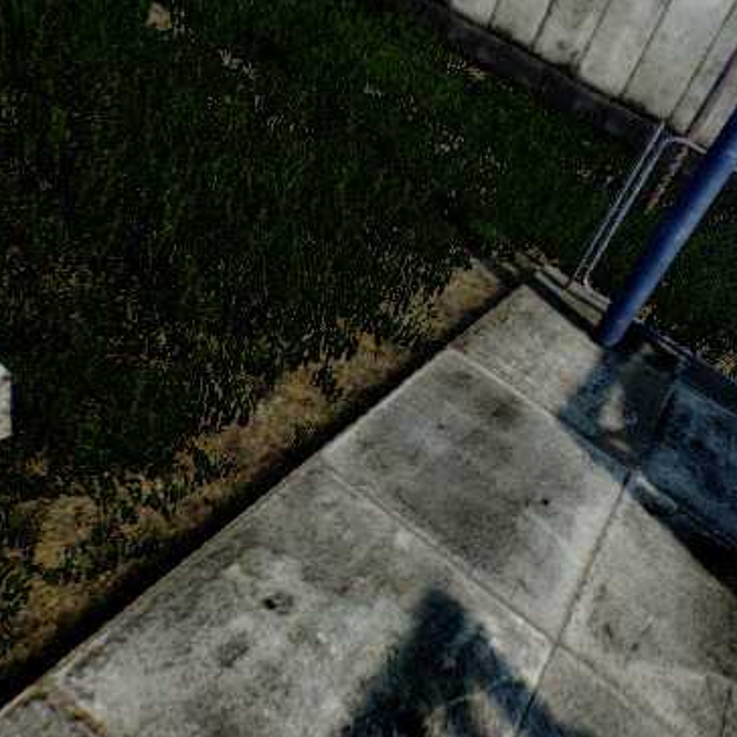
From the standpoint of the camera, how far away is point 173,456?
4.51 m

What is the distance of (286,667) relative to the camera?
3.54 metres

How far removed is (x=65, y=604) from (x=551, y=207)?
7.84 meters

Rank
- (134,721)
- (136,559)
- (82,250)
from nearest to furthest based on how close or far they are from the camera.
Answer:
(134,721) → (136,559) → (82,250)

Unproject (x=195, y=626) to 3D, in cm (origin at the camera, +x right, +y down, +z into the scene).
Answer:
(-84, 129, 358)

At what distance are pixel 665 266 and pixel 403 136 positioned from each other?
4996 mm

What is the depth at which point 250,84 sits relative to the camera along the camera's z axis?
9.54 meters

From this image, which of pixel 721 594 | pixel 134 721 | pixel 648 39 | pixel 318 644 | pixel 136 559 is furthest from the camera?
pixel 648 39

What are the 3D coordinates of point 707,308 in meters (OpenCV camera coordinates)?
(4.65, -0.83, 8.23)

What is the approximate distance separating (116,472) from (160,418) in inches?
16.0

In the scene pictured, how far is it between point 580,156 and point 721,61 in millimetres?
4046

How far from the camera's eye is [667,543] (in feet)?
16.1

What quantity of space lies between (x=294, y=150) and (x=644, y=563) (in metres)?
5.83

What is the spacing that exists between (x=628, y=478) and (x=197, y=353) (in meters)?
3.68

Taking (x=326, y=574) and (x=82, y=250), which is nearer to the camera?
(x=326, y=574)

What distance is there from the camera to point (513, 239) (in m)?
8.30

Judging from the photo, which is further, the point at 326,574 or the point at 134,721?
the point at 326,574

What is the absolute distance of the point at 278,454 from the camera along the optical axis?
4.77m

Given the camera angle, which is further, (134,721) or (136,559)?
(136,559)

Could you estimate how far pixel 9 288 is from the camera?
16.2 ft

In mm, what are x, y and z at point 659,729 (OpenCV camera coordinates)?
(1738, 2123, 3788)

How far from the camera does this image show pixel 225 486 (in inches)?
175

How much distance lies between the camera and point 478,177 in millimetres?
9231
